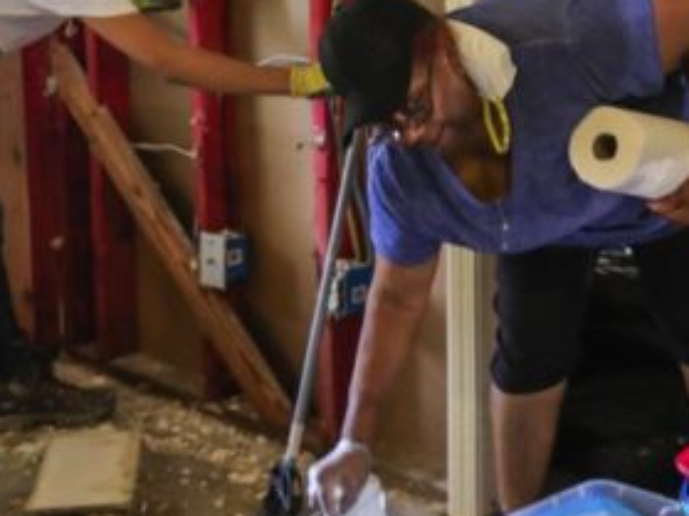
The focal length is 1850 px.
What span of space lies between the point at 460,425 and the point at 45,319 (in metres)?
1.48

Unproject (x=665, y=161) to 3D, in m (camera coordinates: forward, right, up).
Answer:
(2.64, 0.46, 0.14)

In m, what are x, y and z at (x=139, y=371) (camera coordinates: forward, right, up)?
(4.47, -0.49, -0.27)

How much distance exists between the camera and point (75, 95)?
4.27 metres

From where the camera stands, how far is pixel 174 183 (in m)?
4.30

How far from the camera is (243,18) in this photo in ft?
13.1

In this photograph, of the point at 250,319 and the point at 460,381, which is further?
the point at 250,319

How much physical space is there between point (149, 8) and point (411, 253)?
1.25 meters

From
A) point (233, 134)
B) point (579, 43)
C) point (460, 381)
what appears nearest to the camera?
point (579, 43)

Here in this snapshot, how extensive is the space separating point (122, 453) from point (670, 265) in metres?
1.38

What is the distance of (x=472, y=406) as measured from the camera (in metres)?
3.42

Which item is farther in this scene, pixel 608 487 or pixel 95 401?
pixel 95 401

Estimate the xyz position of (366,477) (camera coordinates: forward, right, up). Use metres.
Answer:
(2.87, 0.03, -0.34)

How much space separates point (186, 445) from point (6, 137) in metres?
0.96

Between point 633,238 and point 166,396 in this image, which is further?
point 166,396

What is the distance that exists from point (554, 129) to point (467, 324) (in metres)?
0.69

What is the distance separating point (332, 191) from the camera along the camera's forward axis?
3765 mm

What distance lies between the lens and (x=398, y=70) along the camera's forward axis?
8.47 ft

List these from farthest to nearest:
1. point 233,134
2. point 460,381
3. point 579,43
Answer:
point 233,134
point 460,381
point 579,43

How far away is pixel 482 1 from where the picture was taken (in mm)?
2865

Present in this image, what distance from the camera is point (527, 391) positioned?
3225 mm

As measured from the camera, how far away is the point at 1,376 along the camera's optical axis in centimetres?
424

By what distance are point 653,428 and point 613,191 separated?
112 cm
